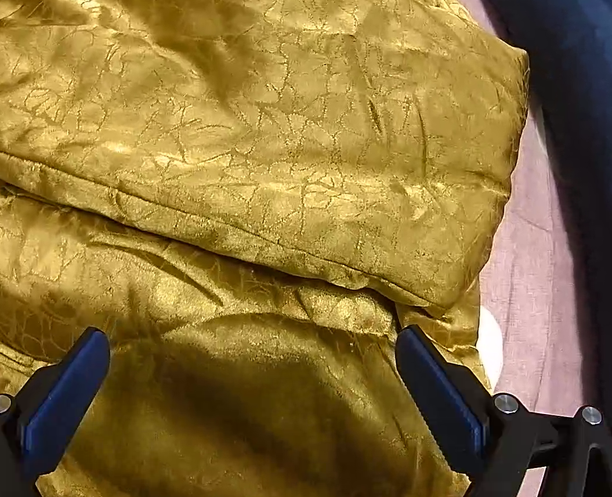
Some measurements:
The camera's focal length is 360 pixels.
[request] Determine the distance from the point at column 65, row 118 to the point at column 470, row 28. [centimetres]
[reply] 29.9cm.
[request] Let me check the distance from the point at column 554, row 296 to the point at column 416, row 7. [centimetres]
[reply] 27.9cm.
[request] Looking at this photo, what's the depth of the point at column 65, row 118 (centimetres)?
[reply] 18.3cm.
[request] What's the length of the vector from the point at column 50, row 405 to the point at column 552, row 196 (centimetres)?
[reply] 39.8cm.
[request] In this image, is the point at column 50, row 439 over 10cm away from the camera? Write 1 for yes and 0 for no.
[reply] 0
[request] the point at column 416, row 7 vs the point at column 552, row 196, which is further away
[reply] The point at column 552, row 196.
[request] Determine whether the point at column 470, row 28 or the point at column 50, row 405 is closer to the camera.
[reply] The point at column 50, row 405.
